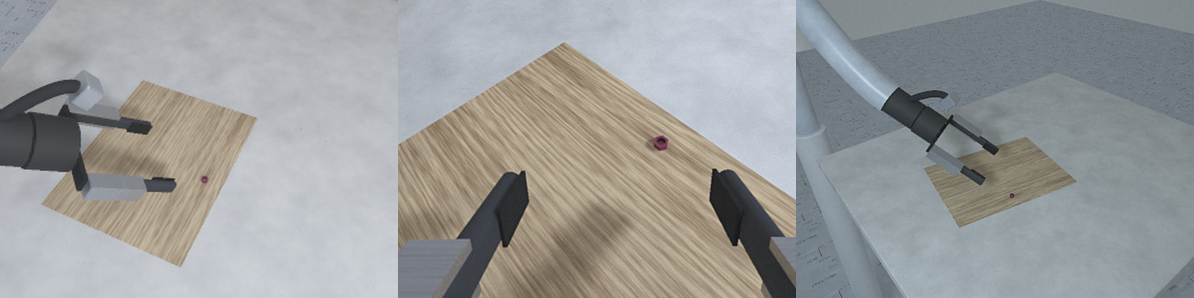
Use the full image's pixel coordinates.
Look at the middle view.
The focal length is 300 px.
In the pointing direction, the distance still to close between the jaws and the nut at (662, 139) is 7 centimeters.
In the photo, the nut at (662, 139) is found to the right of the gripper.
